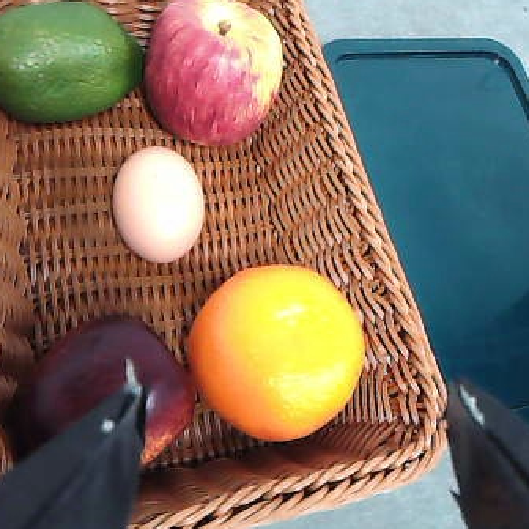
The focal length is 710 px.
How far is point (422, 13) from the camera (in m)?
0.536
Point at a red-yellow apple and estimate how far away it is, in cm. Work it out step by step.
Pixel: (214, 66)
Opposite edges: (145, 60), (280, 82)
Apparent span = sqrt((280 - 145)^2 + (82 - 60)^2) = 137 px
True span: about 6.9 cm
Distance from the camera = focal length * true span / apparent span = 710 * 6.9 / 137 = 35.8 cm
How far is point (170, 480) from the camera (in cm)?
29.8
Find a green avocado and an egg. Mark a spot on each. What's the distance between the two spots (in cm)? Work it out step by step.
Green avocado: at (55, 57), depth: about 34.2 cm
Egg: at (161, 203), depth: about 33.6 cm
Difference across the image: about 8.6 cm
Depth difference = 34.2 - 33.6 = 0.6 cm
Total distance = sqrt(difference across the image^2 + depth difference^2) = sqrt(8.6^2 + 0.6^2) = 8.6 cm
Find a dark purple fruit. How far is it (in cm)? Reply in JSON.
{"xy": [93, 377], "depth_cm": 26.7}
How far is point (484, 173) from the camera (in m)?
0.471
